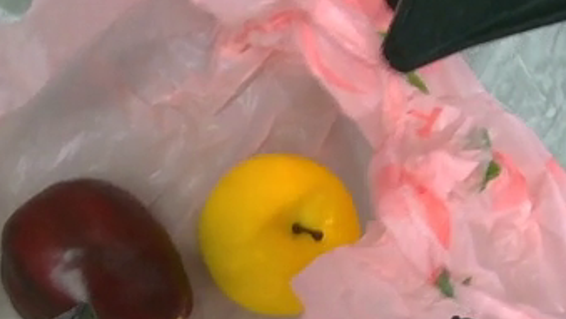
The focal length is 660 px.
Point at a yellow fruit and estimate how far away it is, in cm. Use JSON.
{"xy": [276, 234], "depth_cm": 30.7}
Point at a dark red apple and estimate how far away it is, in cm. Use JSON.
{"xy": [94, 268], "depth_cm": 26.8}
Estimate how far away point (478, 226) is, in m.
0.251
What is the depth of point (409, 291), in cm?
23.3
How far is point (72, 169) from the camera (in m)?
0.341
